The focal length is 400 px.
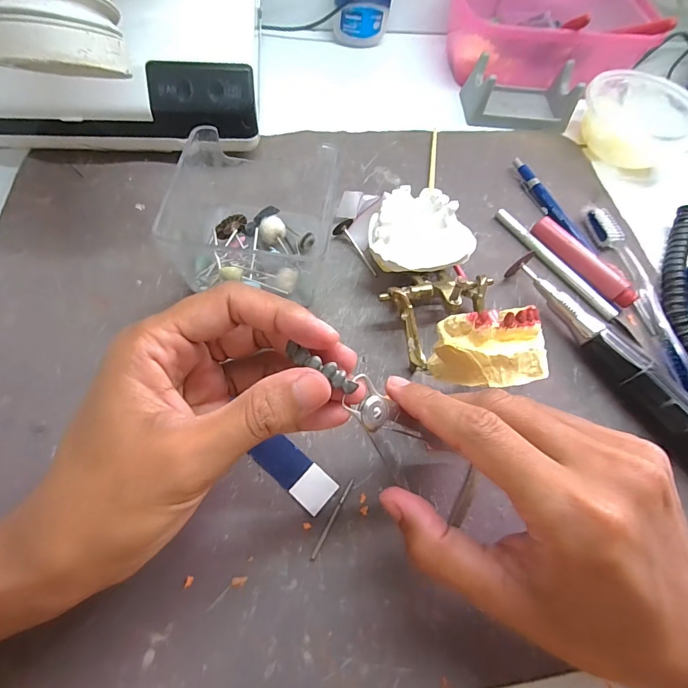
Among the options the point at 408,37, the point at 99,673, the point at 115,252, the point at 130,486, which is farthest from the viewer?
the point at 408,37

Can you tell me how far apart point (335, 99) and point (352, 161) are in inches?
3.92

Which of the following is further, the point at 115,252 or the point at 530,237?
the point at 530,237

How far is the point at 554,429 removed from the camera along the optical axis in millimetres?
153

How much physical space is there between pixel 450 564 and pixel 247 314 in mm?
126

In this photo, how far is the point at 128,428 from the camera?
5.31 inches

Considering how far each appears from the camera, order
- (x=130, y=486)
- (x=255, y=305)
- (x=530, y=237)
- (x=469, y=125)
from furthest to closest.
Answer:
(x=469, y=125) → (x=530, y=237) → (x=255, y=305) → (x=130, y=486)

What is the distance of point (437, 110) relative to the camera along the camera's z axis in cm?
39.5

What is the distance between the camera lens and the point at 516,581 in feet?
0.499

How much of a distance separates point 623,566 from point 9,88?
413 millimetres

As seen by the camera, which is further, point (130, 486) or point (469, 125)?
point (469, 125)

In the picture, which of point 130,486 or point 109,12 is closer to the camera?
point 130,486

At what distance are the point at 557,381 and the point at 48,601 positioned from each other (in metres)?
0.278

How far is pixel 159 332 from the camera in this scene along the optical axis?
0.146 m

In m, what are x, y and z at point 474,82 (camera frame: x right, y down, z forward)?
(0.122, -0.247, 0.380)

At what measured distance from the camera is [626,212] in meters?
0.369

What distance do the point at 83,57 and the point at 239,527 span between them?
244 mm

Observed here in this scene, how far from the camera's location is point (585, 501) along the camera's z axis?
0.130m

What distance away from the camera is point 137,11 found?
0.281 metres

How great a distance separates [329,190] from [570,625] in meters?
0.298

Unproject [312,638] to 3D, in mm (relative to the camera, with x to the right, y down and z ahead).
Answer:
(-15, 140, 191)

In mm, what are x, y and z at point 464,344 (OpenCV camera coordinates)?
(58, 0, 195)

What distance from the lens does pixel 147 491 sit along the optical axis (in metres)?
0.126
